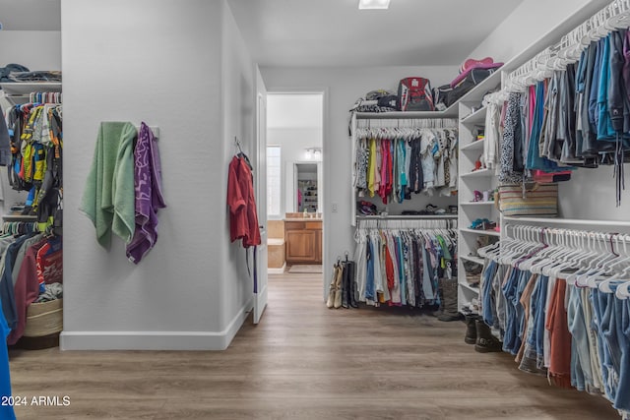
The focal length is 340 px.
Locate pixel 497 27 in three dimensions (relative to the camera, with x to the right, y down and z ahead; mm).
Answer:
(1666, -1671, 3098)

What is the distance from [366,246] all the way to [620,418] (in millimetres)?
2114

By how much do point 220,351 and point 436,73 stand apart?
12.0 feet

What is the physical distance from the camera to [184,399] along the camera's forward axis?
6.14 ft

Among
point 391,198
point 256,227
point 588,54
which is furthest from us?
point 391,198

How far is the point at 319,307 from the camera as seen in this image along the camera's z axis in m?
3.62

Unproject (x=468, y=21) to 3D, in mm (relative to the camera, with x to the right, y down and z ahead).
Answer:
(1360, -1679, 3016)

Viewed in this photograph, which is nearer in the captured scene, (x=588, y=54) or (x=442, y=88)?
(x=588, y=54)

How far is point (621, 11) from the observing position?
5.03 ft

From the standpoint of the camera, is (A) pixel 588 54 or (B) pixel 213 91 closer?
(A) pixel 588 54

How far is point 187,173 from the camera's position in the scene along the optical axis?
2482mm

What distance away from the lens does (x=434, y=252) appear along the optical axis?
3.35 metres

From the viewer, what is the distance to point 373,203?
3.85m

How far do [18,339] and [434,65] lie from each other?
4.59m

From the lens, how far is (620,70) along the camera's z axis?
4.68 feet

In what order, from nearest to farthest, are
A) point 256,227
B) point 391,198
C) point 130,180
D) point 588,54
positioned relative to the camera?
1. point 588,54
2. point 130,180
3. point 256,227
4. point 391,198

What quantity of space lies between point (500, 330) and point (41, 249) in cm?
346

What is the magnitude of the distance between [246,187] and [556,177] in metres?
2.17

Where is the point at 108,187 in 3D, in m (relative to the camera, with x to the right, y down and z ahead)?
(-1.41, -0.15, 2.32)

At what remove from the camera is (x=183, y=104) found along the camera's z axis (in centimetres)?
247

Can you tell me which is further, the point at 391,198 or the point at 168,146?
the point at 391,198

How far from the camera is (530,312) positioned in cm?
188

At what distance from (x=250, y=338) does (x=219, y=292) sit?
519 mm
